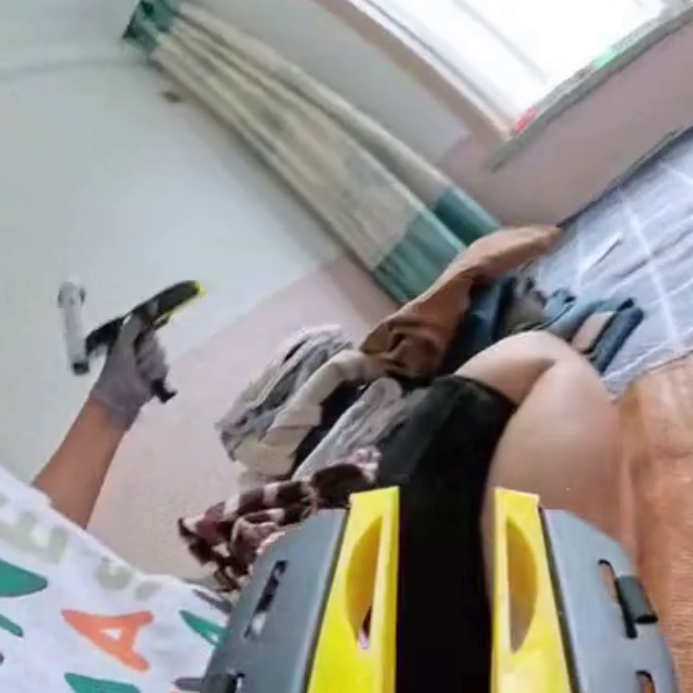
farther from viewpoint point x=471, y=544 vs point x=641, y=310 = point x=641, y=310
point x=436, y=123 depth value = 70.5 inches
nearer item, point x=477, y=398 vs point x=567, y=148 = point x=477, y=398
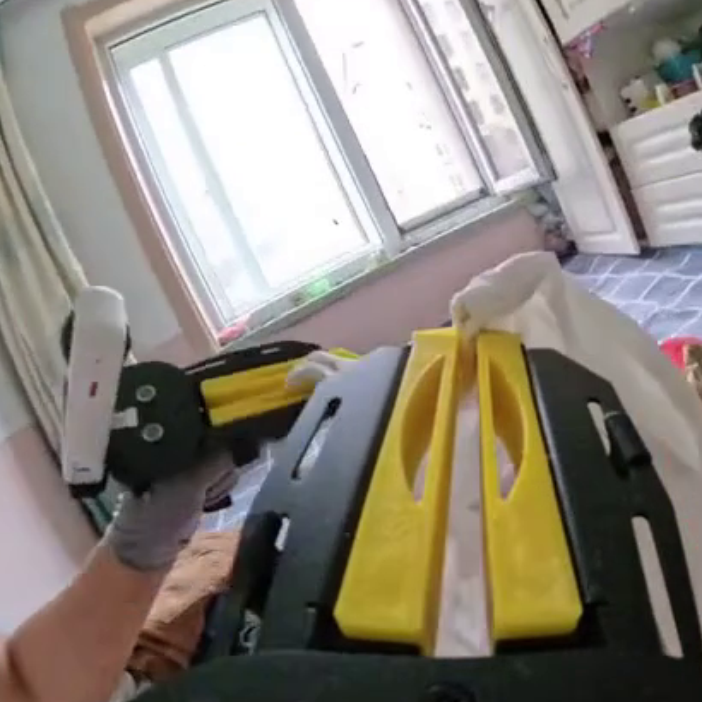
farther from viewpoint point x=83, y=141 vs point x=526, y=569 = point x=83, y=141
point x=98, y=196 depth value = 72.0 inches
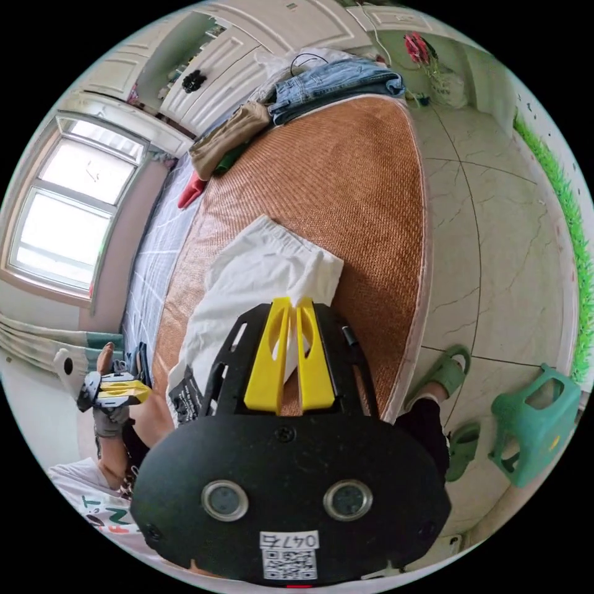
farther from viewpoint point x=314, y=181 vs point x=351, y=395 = point x=314, y=181
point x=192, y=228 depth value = 18.0 inches
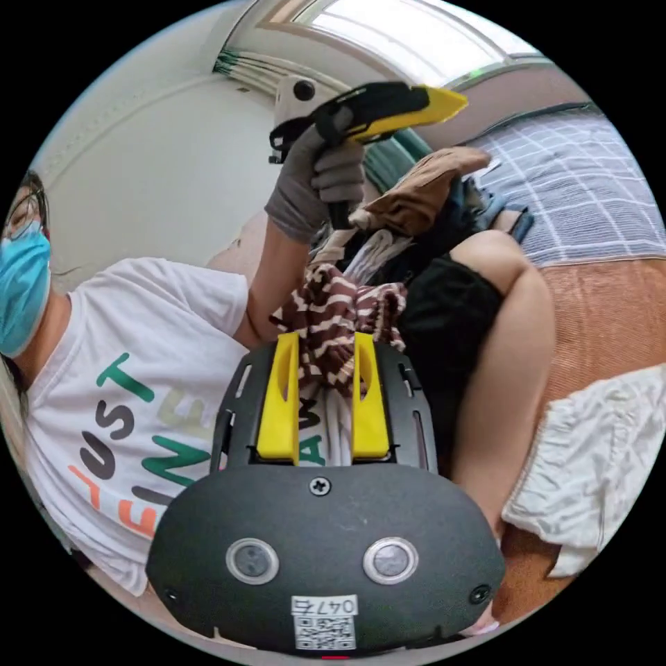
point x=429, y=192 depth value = 11.2 inches
